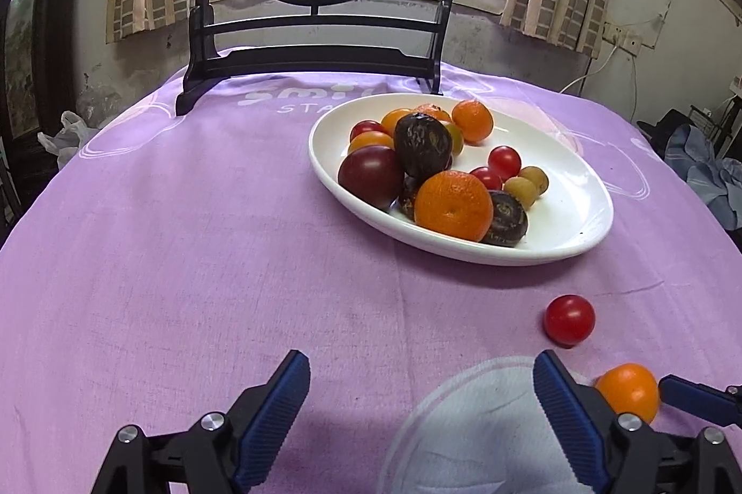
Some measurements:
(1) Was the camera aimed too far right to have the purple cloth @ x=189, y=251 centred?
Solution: Yes.
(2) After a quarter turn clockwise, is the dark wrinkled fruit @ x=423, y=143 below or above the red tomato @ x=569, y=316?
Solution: Above.
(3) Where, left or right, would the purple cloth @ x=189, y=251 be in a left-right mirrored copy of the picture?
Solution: Right.
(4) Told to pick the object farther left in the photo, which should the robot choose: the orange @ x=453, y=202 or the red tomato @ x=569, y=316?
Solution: The orange.
